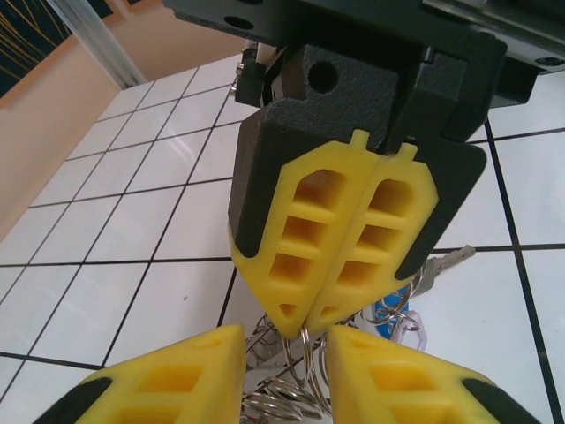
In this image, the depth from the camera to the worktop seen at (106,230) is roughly 15.8 in.
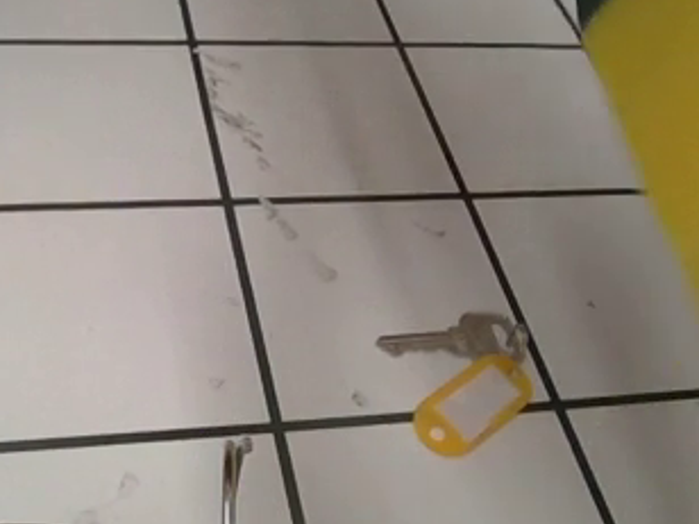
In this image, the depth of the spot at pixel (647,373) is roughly 13.4 in.
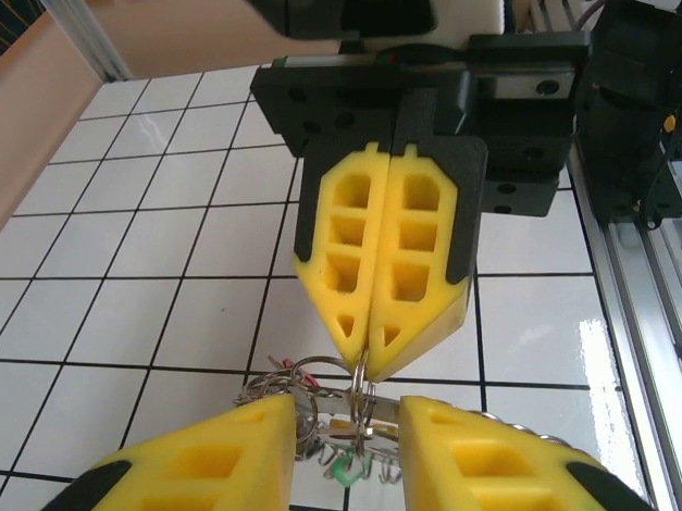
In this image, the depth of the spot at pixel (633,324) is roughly 13.3 in.
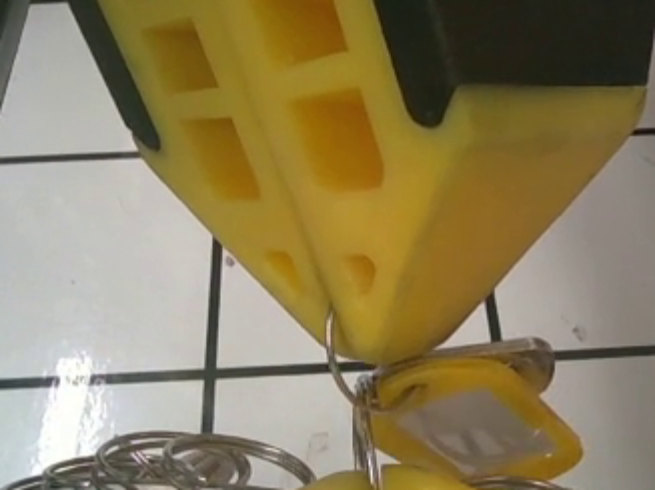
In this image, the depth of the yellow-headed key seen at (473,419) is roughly 4.0 in.
